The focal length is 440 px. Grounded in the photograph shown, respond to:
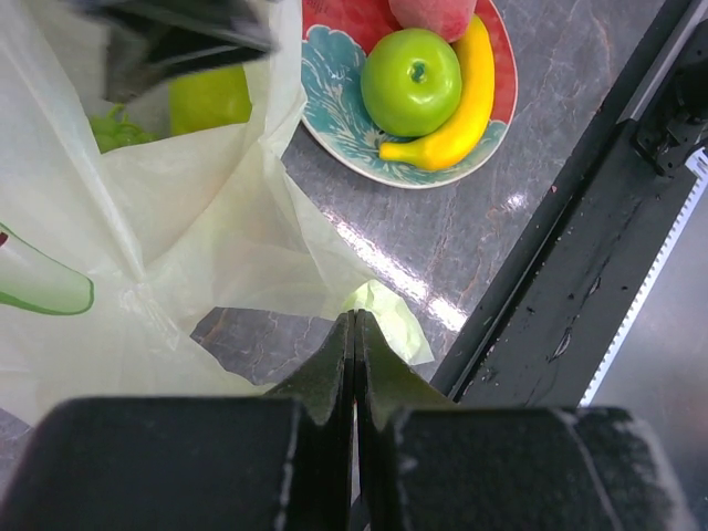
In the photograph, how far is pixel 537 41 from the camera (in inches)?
17.44

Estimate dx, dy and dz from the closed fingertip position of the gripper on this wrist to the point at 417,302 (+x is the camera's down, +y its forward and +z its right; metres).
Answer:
(0.014, 0.242, 0.054)

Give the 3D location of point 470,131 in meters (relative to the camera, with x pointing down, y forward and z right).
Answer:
(-0.111, 0.354, 0.091)

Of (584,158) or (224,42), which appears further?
(584,158)

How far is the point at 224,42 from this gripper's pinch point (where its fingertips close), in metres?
0.122

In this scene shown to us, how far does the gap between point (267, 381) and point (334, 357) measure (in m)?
0.266

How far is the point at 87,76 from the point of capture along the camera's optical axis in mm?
316

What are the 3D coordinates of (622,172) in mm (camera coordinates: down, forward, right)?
(-102, 466, 285)

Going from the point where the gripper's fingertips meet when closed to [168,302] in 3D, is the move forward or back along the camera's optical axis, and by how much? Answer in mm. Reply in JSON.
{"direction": "forward", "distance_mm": 150}

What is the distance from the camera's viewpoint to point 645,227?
0.470 meters

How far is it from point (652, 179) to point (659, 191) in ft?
0.055

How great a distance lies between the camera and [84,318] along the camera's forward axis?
28.9cm

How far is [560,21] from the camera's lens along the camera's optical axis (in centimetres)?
45.3

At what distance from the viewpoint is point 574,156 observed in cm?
45.5

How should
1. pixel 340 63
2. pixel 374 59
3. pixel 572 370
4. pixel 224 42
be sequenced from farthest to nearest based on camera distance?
pixel 572 370
pixel 340 63
pixel 374 59
pixel 224 42

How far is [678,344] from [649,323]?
0.157 ft

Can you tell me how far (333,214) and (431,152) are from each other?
0.096 metres

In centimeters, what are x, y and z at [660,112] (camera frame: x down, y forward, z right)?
(-17.1, 47.5, 33.3)

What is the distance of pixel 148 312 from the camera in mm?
297

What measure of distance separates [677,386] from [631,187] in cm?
22.6

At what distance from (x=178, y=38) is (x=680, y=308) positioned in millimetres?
549

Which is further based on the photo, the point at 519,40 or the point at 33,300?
the point at 519,40

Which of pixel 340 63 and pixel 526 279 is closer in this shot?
pixel 340 63

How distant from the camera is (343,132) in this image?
0.358 meters

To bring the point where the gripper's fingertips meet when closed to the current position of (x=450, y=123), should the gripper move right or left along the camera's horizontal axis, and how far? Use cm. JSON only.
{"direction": "right", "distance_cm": 7.6}

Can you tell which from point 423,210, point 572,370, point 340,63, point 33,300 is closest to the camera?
point 33,300

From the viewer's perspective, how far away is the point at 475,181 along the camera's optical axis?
41.4 cm
